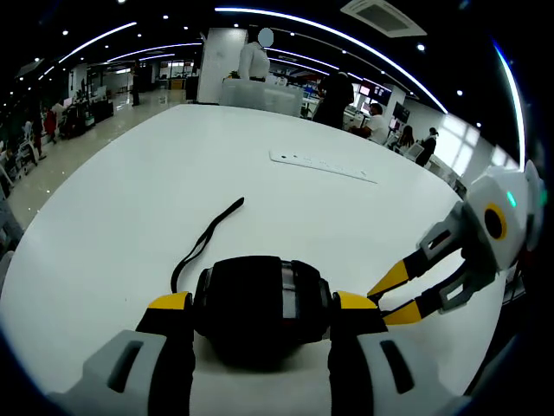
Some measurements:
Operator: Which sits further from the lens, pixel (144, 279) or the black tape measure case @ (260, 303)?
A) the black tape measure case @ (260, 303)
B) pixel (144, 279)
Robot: B
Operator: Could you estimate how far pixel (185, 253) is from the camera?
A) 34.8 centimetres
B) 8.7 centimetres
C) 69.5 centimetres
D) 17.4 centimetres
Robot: D
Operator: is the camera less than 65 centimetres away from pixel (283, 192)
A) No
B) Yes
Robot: B
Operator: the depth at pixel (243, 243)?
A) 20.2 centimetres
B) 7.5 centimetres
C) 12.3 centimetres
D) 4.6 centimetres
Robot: A
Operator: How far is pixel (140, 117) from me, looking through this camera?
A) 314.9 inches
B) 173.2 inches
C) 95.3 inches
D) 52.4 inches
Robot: C
